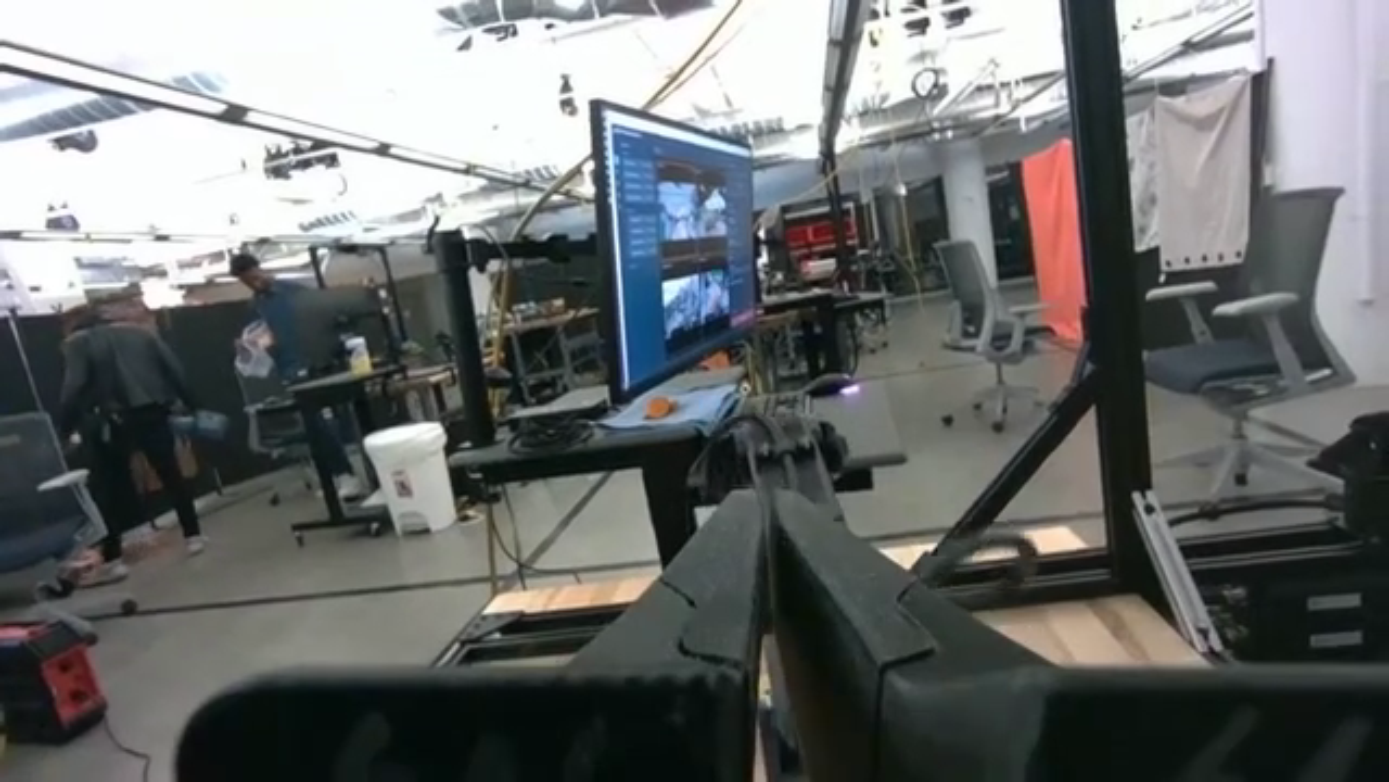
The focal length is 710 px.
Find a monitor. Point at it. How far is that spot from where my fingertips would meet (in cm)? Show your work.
Where the fingertips would meet: pixel (766, 520), depth ~ 11.0 cm
Monitor: pixel (673, 177), depth ~ 117.0 cm
Forward = object depth - fingertip depth = 117.0 - 11.0 = 106.0 cm
Right of the fingertips ~ -5.5 cm
Down from the fingertips ~ -38.6 cm
Total distance = sqrt(forward**2 + right**2 + down**2) = sqrt(106.0**2 + (-5.5)**2 + (-38.6)**2) = 112.9 cm
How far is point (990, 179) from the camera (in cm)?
515.2
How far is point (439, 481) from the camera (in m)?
4.073
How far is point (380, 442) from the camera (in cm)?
393.7
